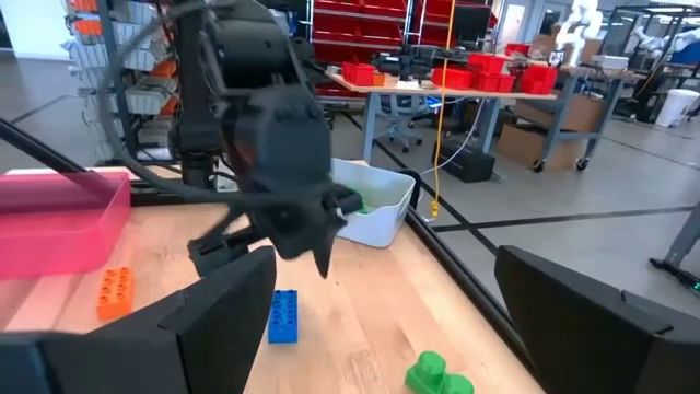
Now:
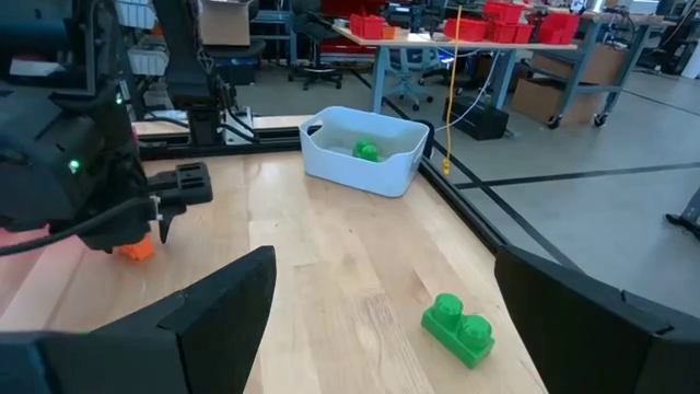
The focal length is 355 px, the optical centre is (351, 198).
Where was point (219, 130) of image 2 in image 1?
[211, 178]
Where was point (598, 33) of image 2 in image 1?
[575, 85]
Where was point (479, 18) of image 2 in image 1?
[464, 68]
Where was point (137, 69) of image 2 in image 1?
[133, 108]
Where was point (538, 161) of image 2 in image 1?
[524, 204]
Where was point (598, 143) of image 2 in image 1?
[581, 187]
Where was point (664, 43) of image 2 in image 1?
[637, 94]
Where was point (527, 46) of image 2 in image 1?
[510, 95]
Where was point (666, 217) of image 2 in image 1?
[650, 261]
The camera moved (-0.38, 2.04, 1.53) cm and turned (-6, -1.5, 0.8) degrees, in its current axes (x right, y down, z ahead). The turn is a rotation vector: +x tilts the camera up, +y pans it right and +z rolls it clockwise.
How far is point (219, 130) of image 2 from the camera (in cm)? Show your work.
Match in image 1: (211, 178)
Lens distortion: small
With the camera's turn undone = (211, 178) rotated by (6, 1.5, -0.8) degrees = (220, 143)
Parallax in y = 143 - 130 = 13 px
Pixels from centre = 143 - 198 = -55 px
Depth = (focal length * move down - pixels from centre * move ahead) / parallax = (355 * 2.04 - (-55) * 1.53) / 13 = (724.2 - (-84.15)) / 13 = 808.35 / 13 = 62.2 cm
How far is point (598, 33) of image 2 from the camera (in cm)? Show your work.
Match in image 1: (575, 85)
Lens distortion: small
With the camera's turn undone = (575, 85) rotated by (6, 1.5, -0.8) degrees = (596, 37)
Parallax in y = 37 - 33 = 4 px, too small to triangulate
Estimated depth ≈ 286.0 cm
